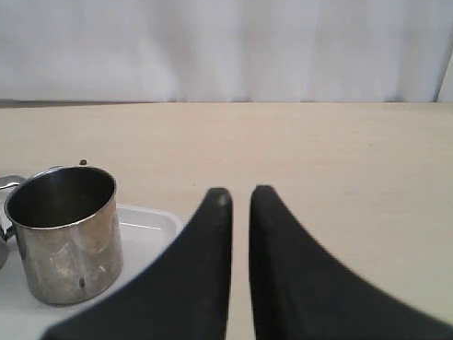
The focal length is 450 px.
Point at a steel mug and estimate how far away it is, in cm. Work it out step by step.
Location: (62, 212)
Edge pixels: (51, 168), (91, 297)
Span in pixels = √((91 - 51)² + (297 - 168)²) = 135 px
Real span ≈ 11.3 cm
Distance = focal length · real span / span in pixels = 450 · 11.3 / 135 = 37.7 cm
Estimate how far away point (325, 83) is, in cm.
71.6
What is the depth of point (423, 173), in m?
0.54
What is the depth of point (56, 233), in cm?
33.1
